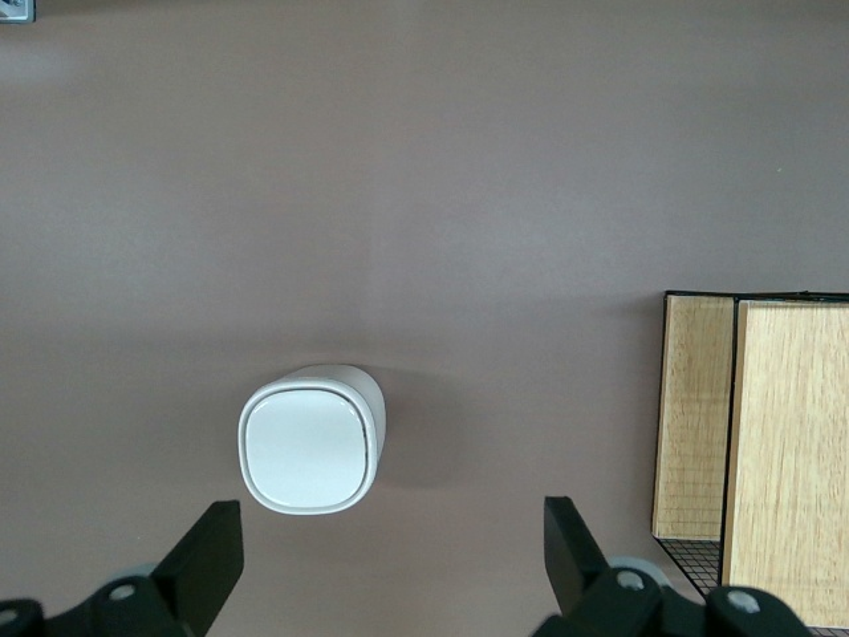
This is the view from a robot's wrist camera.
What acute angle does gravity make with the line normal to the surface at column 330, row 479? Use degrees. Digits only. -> 2
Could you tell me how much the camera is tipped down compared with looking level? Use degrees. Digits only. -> 85
